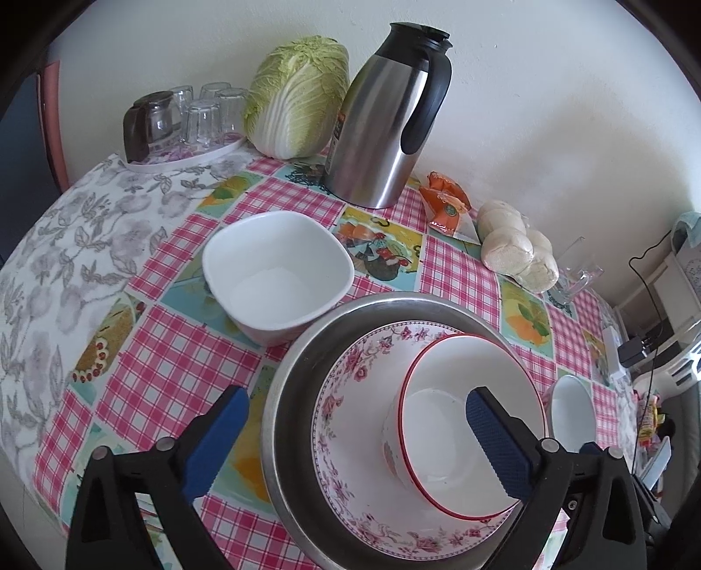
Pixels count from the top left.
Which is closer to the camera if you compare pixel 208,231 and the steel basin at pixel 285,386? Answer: That's the steel basin at pixel 285,386.
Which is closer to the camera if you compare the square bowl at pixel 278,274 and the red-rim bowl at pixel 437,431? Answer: That's the red-rim bowl.
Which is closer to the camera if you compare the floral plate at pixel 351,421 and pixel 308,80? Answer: That's the floral plate at pixel 351,421.
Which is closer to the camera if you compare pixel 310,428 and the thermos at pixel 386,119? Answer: That's pixel 310,428.
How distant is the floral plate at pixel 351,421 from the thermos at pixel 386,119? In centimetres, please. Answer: About 32.5 cm.
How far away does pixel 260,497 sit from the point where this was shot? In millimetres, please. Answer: It's roughly 155 mm from the lens.
